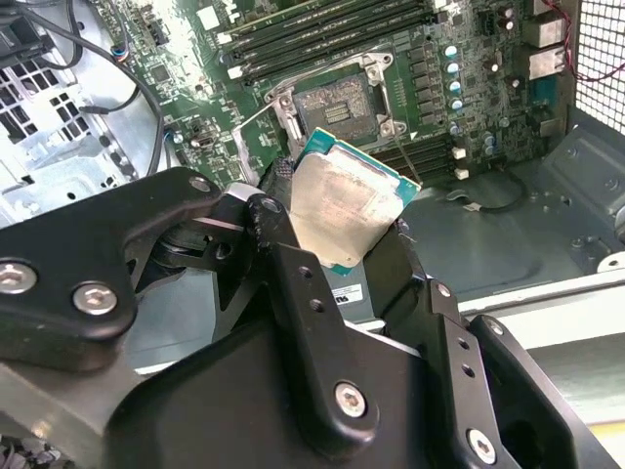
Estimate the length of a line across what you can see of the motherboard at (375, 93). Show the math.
Real span: about 30.9 cm
Edge pixels: (155, 93), (556, 93)
Span in pixels = 556 - 155 = 401 px
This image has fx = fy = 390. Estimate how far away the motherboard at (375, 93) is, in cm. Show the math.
Distance = focal length * real span / span in pixels = 390 * 30.9 / 401 = 30.1 cm
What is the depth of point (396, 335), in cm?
11.3
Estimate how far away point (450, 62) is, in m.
0.287
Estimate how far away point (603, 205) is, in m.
0.226
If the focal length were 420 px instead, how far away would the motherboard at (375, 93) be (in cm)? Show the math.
Distance = focal length * real span / span in pixels = 420 * 30.9 / 401 = 32.4 cm
